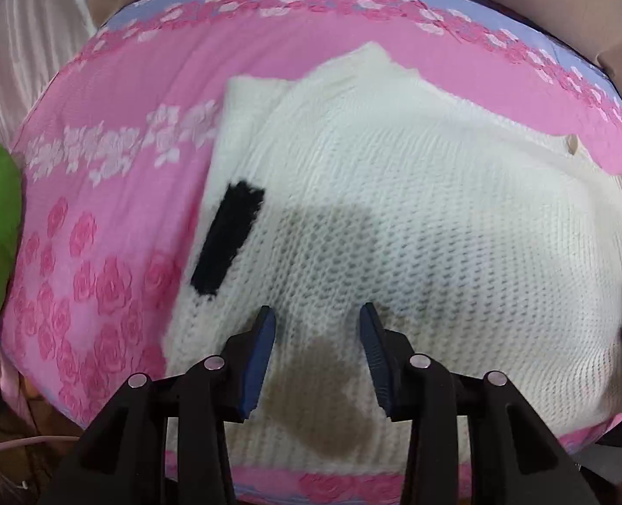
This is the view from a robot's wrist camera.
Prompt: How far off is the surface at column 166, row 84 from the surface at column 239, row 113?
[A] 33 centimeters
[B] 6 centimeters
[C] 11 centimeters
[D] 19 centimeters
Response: [C]

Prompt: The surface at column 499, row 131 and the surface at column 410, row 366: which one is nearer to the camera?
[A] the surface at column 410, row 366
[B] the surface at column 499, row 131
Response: [A]

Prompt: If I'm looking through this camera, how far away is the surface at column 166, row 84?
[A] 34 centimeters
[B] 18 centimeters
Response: [B]

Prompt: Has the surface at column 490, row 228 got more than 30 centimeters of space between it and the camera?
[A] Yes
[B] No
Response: [B]

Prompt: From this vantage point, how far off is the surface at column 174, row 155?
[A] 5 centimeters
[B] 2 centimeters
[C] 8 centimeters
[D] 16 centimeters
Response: [D]

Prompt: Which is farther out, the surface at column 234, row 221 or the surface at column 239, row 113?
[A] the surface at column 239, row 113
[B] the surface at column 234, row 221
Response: [A]

